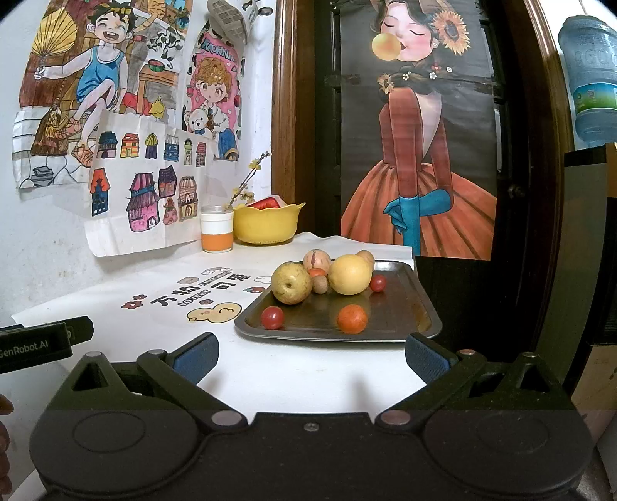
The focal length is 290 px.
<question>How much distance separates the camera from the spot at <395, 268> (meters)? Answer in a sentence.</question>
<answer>The z-distance from the camera to the spot at <395, 268> is 0.500 m.</answer>
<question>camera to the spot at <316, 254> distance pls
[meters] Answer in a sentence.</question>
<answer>Relative to the camera, the spot at <316, 254> sits at a depth of 0.475 m.</answer>
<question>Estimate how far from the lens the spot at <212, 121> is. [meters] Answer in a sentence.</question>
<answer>The camera sees the spot at <212, 121> at a depth of 0.654 m.</answer>
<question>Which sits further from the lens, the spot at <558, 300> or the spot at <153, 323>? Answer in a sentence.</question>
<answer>Depth comparison of the spot at <153, 323> and the spot at <558, 300>: the farther is the spot at <558, 300>.</answer>
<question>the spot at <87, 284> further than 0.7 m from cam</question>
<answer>no</answer>
